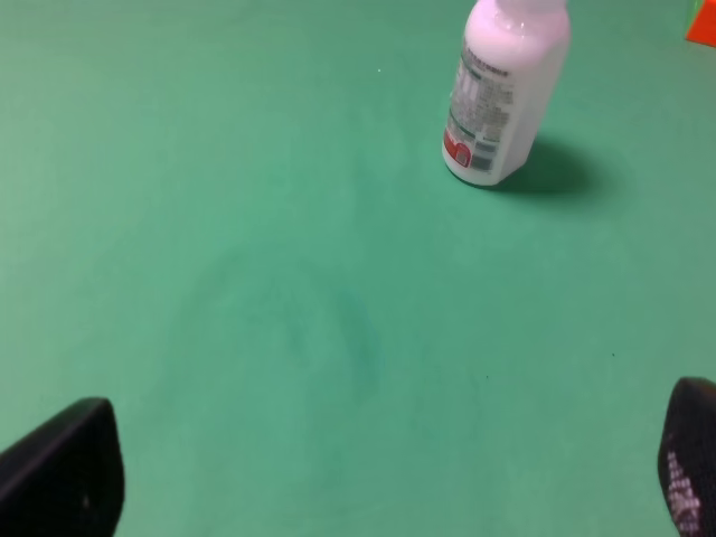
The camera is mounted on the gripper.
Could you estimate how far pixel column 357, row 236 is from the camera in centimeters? Its depth is about 42.7cm.
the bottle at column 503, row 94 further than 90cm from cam Nope.
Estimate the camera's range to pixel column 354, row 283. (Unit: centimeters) Maybe 40.8cm.
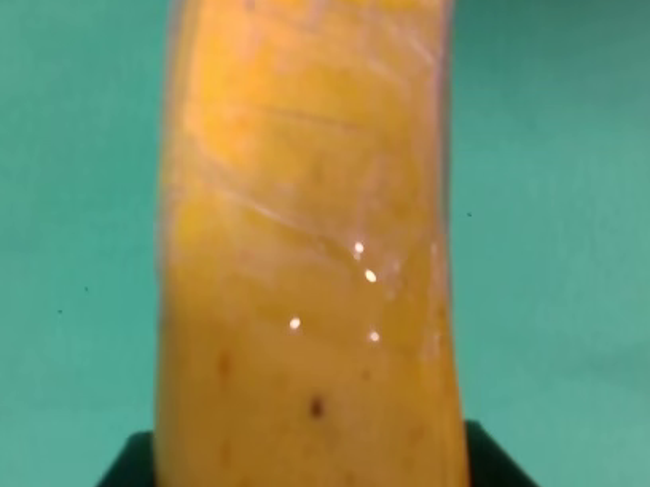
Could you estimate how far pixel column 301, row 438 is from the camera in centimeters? Its depth is about 9.4cm.
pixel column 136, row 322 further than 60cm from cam Nope.
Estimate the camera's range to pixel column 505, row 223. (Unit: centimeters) Maybe 30.9cm.
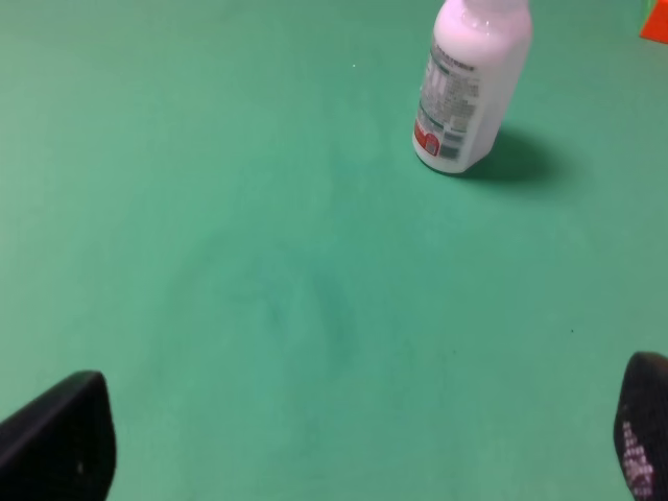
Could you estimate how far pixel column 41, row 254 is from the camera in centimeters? Its depth is about 40.4cm.
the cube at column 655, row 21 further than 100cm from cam Nope.
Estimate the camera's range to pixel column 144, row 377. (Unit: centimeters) Maybe 36.3cm.
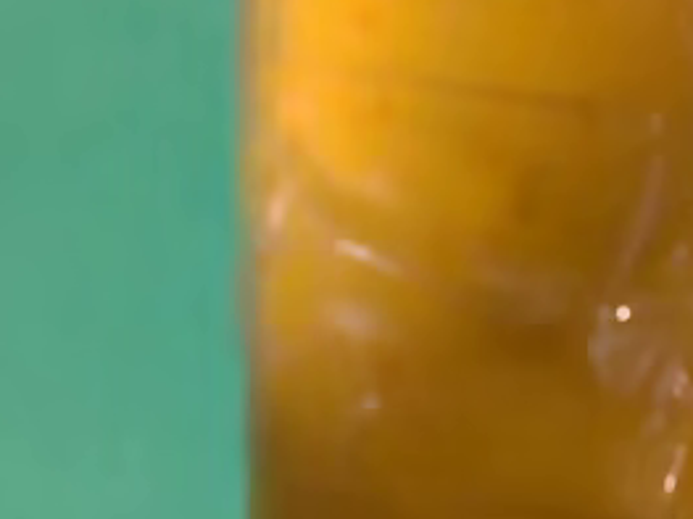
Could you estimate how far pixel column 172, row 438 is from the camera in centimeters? Its depth is about 29.8cm.
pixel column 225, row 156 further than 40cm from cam Nope.
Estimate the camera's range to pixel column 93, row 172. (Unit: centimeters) Maybe 29.4cm.
